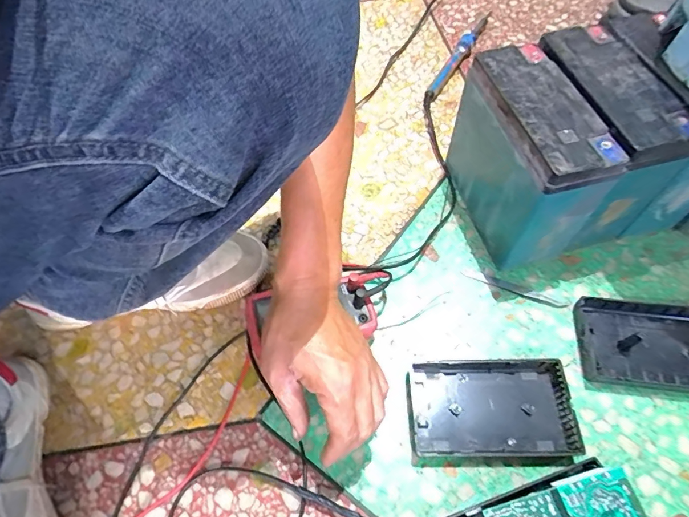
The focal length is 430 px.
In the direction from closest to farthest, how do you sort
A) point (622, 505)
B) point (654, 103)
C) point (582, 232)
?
1. point (622, 505)
2. point (654, 103)
3. point (582, 232)

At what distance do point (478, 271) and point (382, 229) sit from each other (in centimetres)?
12.6

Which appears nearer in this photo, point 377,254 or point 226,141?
point 226,141

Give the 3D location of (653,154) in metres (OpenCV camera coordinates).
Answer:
(0.272, -0.092, 0.389)

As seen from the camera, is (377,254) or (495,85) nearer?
(495,85)

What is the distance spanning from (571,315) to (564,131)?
205 mm

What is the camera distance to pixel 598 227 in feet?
1.586

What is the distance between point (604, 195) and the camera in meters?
0.426

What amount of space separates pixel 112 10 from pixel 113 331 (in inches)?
16.32

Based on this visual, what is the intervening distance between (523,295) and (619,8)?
1.733 ft

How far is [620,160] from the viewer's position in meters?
0.376

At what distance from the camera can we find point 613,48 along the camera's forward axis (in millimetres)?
449

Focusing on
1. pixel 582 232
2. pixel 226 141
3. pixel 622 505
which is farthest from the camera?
pixel 582 232

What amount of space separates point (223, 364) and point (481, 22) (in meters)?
0.706

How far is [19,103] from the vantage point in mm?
170

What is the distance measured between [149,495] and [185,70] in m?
0.398

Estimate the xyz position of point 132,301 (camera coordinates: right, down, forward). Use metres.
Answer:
(-0.187, 0.037, 0.373)

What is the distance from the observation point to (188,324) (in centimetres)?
48.3

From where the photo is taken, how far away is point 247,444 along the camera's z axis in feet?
1.376

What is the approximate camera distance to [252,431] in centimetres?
42.5

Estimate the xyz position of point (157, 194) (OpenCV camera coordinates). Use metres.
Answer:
(-0.078, -0.027, 0.177)

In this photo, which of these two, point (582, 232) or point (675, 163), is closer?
point (675, 163)

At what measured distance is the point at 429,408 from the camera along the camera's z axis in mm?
433
